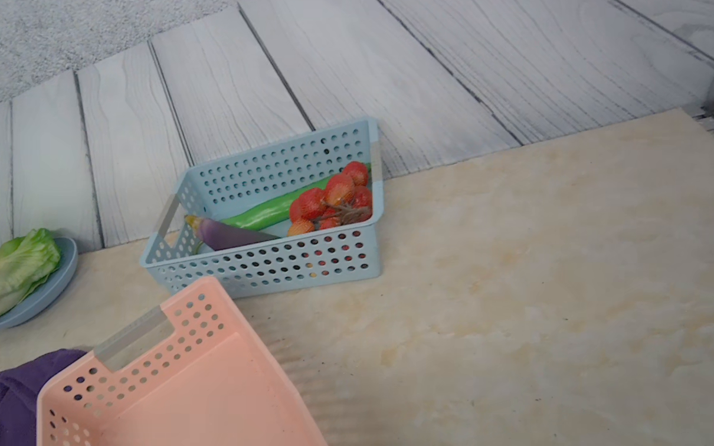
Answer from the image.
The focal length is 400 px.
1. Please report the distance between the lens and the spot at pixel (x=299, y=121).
54.8 centimetres.
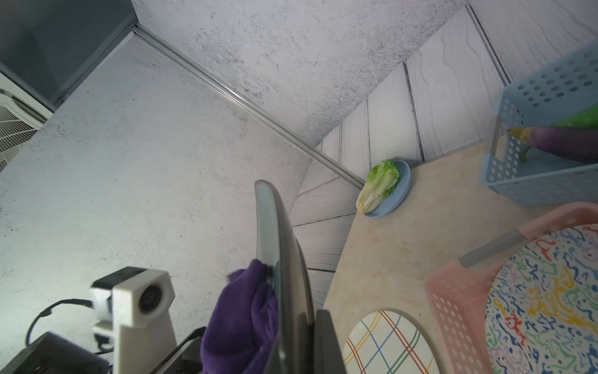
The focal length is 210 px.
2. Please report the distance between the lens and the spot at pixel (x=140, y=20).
59.0 centimetres.
